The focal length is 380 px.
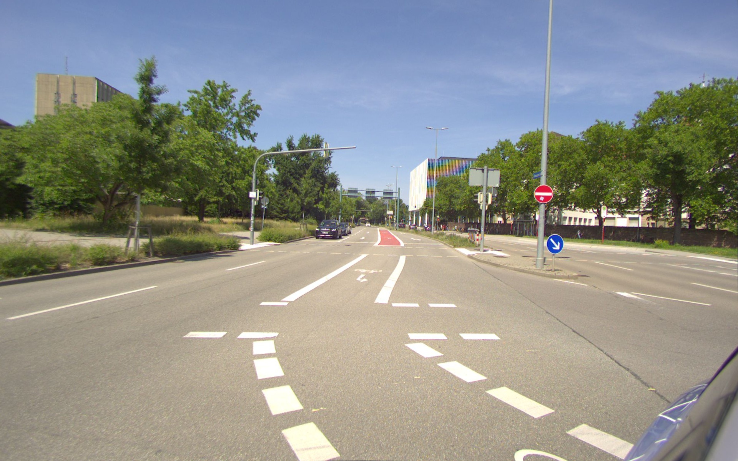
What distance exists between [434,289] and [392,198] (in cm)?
6220

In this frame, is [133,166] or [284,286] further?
[133,166]

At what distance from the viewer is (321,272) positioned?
11370 millimetres

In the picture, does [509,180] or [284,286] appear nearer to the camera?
[284,286]

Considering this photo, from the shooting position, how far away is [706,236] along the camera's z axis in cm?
4488

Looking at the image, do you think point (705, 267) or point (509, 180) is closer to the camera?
point (705, 267)

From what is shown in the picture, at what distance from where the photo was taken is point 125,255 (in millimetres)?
12240

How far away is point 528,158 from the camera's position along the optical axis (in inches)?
2577

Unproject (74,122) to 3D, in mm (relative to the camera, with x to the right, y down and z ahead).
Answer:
(-15829, -5442, 20866)

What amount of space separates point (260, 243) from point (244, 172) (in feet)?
63.8

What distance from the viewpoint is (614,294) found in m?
8.40

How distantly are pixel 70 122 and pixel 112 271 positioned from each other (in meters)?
14.7

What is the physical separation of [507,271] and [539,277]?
130 centimetres

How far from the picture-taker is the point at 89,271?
34.0 feet

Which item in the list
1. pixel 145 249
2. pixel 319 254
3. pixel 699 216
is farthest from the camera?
pixel 699 216

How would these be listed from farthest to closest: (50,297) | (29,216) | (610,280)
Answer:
1. (29,216)
2. (610,280)
3. (50,297)

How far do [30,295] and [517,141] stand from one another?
2861 inches

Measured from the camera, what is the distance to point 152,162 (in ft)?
43.3

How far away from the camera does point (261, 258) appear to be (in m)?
15.3

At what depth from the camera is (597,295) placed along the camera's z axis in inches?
322

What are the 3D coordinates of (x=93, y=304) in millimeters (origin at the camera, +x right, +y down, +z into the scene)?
(-4725, 1310, 6655)

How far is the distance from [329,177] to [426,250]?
60.3 m

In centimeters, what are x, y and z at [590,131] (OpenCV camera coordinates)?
(3284, -1317, 5524)
